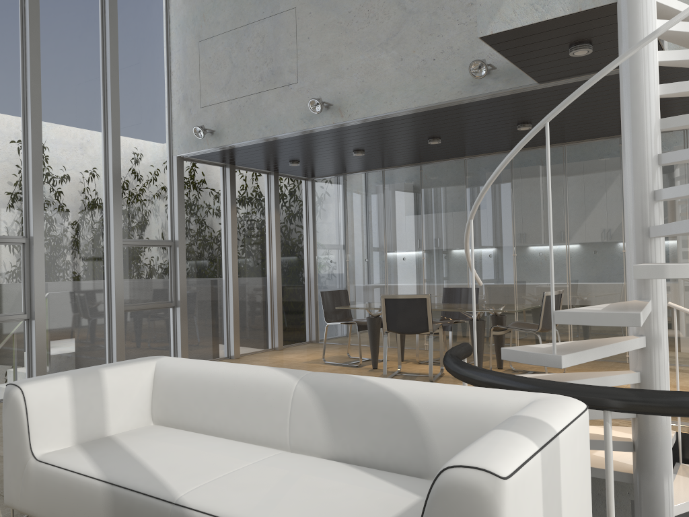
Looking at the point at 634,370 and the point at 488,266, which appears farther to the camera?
the point at 488,266

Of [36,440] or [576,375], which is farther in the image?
[576,375]

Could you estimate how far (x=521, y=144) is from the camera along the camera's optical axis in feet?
9.33

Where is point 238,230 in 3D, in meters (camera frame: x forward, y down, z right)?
(8.55, -0.40, -1.52)

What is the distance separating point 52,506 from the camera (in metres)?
2.69

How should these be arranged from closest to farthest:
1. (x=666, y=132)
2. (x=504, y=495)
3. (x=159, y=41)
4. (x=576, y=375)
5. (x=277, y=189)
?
(x=504, y=495) < (x=576, y=375) < (x=666, y=132) < (x=159, y=41) < (x=277, y=189)

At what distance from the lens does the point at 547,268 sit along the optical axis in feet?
25.0

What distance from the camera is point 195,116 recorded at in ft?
24.0

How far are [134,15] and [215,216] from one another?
2665mm

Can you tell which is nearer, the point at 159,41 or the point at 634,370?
the point at 634,370

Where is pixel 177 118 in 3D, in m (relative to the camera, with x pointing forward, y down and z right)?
(7.52, -1.76, -2.10)

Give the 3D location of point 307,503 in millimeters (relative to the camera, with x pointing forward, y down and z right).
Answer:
(2129, 873, -133)

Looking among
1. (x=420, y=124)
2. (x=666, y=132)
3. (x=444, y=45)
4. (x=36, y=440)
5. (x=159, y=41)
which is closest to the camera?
(x=36, y=440)

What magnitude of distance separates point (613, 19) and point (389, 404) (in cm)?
278

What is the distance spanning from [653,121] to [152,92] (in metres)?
5.94

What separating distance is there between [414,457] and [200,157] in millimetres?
6116

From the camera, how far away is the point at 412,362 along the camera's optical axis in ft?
24.7

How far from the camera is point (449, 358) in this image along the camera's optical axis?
3.37 metres

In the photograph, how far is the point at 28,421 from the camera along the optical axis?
285cm

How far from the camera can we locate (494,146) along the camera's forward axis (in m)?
7.52

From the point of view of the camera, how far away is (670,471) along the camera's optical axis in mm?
3271

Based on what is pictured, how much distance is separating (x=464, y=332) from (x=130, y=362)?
5.66 metres

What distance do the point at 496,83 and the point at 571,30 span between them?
132cm
